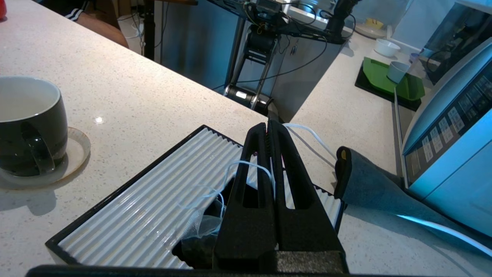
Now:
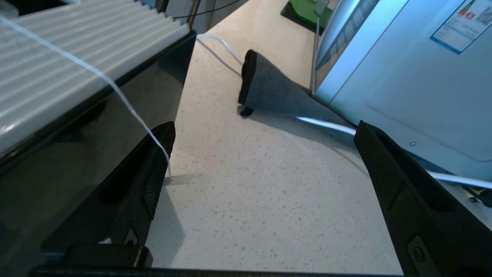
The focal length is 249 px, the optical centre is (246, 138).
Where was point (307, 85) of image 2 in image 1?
[394, 168]
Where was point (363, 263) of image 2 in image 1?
out of view
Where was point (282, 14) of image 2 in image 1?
[356, 85]
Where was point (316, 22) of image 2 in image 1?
[393, 92]
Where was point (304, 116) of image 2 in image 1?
[402, 214]
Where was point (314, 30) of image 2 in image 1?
[391, 99]
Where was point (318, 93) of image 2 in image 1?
[412, 187]
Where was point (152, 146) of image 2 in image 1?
on the gripper
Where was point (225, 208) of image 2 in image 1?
out of view
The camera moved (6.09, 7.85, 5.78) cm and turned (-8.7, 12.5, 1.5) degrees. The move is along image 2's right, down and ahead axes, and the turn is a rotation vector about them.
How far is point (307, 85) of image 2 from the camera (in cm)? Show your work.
Match in image 1: (394, 168)
Lens distortion: small
With the camera's turn undone = (394, 168) rotated by (8.7, -12.5, -1.5) degrees = (328, 126)
Parallax in y = 126 − 85 = 41 px
Pixels from centre = 126 − 138 = -12 px
Depth = (focal length × move down − pixels from centre × move ahead) ÷ parallax = (249 × 7.85 − (-12) × 5.78) ÷ 41 = (1954.65 − (-69.36)) ÷ 41 = 2024.01 ÷ 41 = 49.4 cm
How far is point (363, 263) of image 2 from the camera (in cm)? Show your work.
Match in image 1: out of view, so can't triangulate
Estimated depth ≈ 25.4 cm
